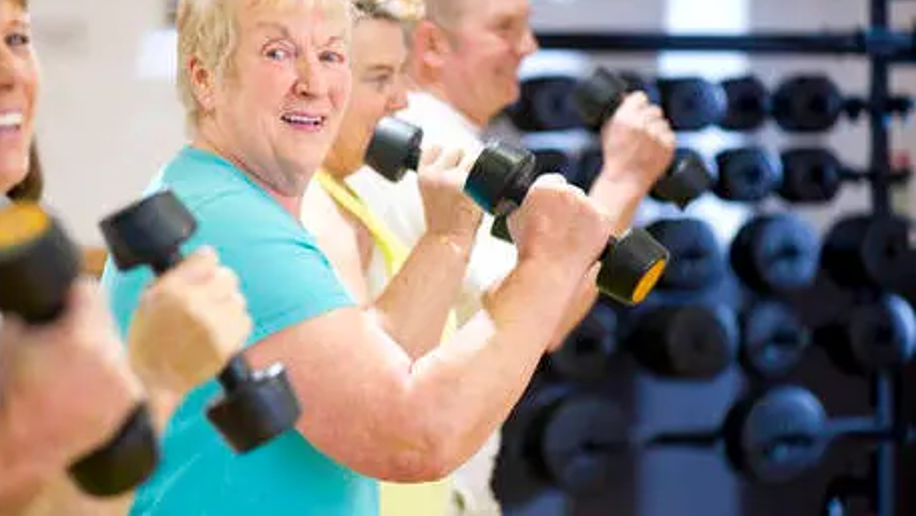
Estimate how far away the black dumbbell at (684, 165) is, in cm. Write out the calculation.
Opposite edges: (583, 77), (695, 198)
True size: about 27.4 cm
Apparent size = sqrt((695 - 583)^2 + (198 - 77)^2) = 165 px
Focal length: about 1770 px
Distance = focal length * true size / apparent size = 1770 * 27.4 / 165 = 293.9 cm
